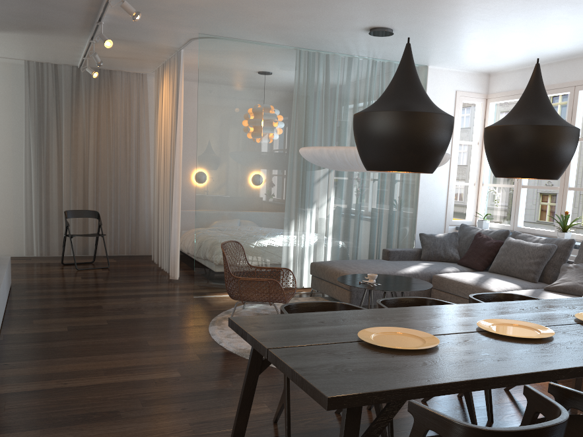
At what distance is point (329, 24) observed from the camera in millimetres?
5593

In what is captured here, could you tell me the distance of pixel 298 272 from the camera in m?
6.87

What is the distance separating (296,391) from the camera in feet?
12.1

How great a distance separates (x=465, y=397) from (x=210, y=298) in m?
3.62

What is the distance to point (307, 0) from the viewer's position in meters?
4.90

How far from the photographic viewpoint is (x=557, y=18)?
5.06 meters

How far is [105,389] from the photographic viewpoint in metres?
3.58

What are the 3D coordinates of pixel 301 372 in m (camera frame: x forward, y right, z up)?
(2.06, 0.04, -0.55)

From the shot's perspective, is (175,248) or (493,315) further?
(175,248)

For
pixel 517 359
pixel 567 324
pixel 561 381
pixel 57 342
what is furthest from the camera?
pixel 57 342

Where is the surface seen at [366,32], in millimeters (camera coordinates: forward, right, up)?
(5824, 731, 1805)

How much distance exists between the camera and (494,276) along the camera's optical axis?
5.95 meters

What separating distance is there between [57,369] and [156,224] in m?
4.50

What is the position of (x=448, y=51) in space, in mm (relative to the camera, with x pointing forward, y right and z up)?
(6520, 1714, 1811)

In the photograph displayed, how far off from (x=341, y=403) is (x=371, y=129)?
1066 mm

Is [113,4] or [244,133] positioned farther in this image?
[244,133]

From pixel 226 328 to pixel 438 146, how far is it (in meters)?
3.29

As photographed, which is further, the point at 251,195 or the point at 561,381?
the point at 251,195

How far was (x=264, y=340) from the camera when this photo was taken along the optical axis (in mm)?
2443

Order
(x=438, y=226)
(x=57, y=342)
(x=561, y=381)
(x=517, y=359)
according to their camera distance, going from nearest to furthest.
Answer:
(x=517, y=359) → (x=561, y=381) → (x=57, y=342) → (x=438, y=226)

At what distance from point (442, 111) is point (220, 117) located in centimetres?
430

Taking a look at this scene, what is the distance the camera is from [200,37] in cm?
621

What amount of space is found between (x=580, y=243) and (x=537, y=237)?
59 cm
